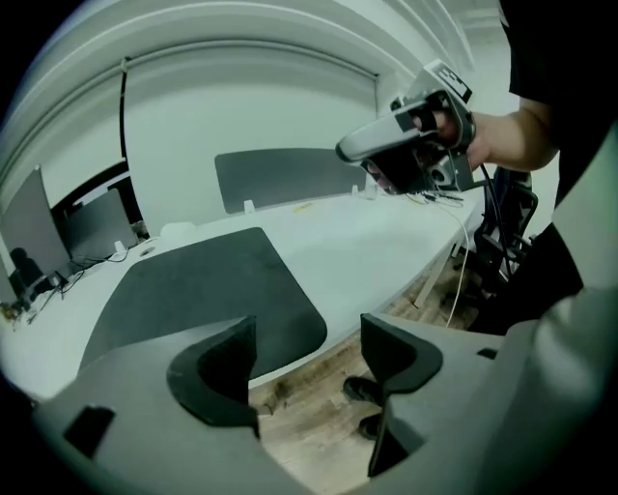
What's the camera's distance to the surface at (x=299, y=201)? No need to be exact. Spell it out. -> sixty-nine centimetres
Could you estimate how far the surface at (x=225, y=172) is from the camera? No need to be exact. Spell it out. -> forty-eight centimetres
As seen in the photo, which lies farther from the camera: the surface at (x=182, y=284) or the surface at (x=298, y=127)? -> the surface at (x=298, y=127)
